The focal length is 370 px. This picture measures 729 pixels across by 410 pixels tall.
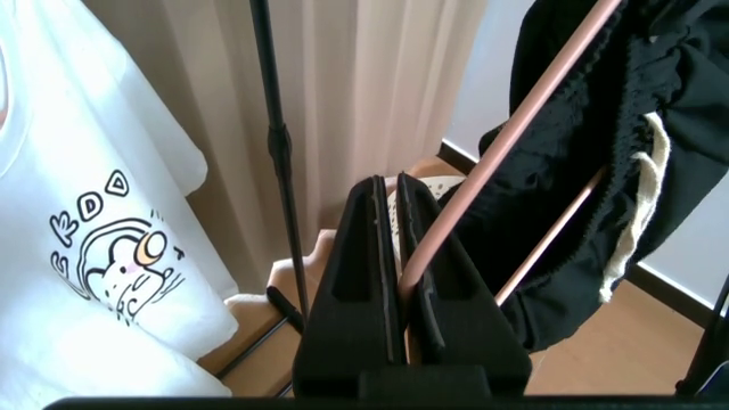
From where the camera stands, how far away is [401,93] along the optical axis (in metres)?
1.191

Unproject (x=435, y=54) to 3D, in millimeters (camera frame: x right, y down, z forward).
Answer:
(241, -493, 1218)

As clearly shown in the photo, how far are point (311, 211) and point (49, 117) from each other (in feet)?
2.708

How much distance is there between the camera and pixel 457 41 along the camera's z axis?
1273 mm

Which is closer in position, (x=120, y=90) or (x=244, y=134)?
(x=120, y=90)

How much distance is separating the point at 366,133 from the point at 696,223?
3.358 ft

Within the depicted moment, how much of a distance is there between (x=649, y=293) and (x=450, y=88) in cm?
103.6

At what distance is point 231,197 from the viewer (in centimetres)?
83.2

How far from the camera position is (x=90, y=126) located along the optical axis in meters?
0.400

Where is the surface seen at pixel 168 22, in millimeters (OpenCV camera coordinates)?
(-268, -252, 510)

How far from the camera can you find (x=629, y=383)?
113.5cm

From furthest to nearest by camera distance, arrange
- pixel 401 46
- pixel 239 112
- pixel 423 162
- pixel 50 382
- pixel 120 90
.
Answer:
pixel 423 162 → pixel 401 46 → pixel 239 112 → pixel 120 90 → pixel 50 382

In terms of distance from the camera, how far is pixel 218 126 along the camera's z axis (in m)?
0.688

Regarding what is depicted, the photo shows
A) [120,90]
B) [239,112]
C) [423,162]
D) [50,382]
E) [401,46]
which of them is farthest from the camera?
[423,162]

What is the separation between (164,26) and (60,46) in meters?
0.168

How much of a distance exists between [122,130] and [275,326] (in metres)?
0.841

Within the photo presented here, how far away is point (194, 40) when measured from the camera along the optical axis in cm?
55.6

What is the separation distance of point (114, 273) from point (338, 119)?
0.656m

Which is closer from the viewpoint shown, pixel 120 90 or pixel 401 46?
pixel 120 90

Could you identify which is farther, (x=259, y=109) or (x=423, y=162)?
(x=423, y=162)

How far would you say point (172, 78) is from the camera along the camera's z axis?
1.848 ft

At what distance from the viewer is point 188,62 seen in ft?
1.861

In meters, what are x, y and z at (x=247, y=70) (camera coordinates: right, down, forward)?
(-0.209, -0.246, 0.680)
